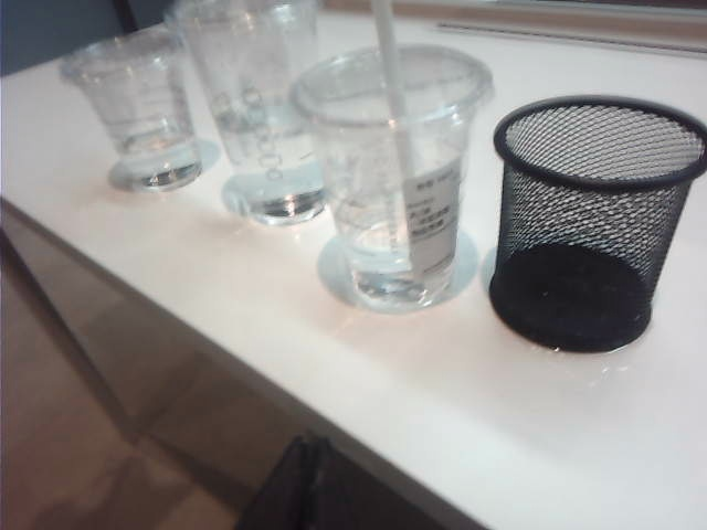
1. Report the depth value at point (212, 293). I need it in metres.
0.325
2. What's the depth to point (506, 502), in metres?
0.204
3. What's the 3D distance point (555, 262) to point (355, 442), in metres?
0.126
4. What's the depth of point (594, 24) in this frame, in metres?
0.652
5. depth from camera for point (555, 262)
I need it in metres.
0.235
